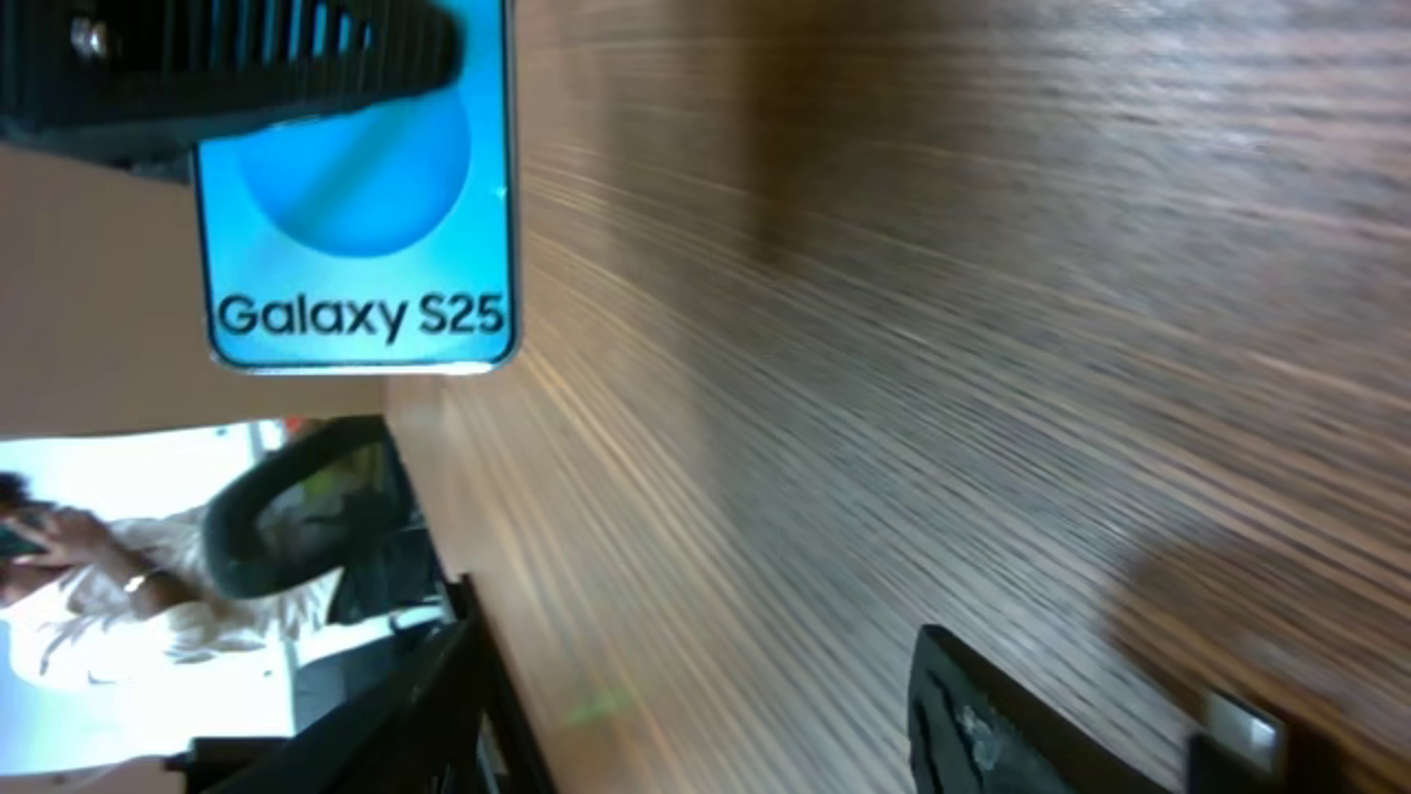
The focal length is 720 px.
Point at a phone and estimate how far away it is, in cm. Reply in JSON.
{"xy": [360, 212], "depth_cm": 15.2}
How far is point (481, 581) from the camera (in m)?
0.456
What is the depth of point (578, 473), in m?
0.268
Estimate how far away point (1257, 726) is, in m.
0.079
